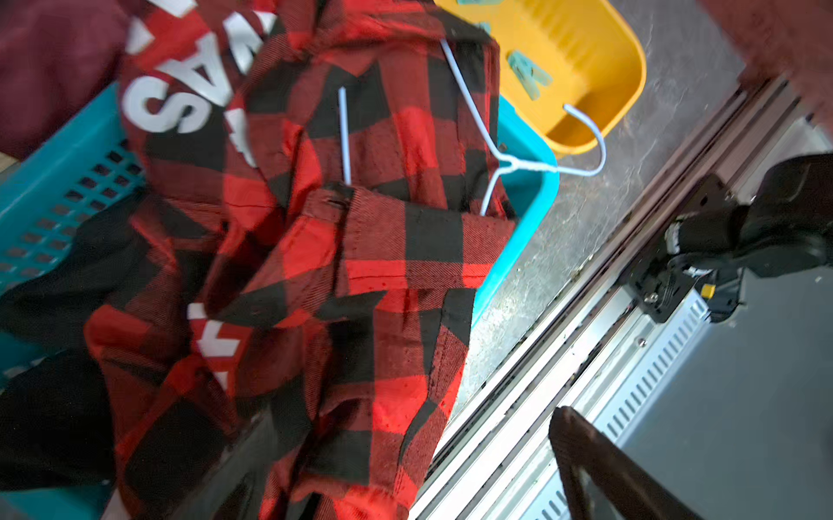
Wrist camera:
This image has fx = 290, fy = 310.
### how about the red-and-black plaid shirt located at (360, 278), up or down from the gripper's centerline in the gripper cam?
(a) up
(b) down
a

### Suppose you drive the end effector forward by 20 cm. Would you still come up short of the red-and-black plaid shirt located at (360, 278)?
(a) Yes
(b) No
b

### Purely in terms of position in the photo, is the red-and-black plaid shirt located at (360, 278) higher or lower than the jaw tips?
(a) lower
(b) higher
b

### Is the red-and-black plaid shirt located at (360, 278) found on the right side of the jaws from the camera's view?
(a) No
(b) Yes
a

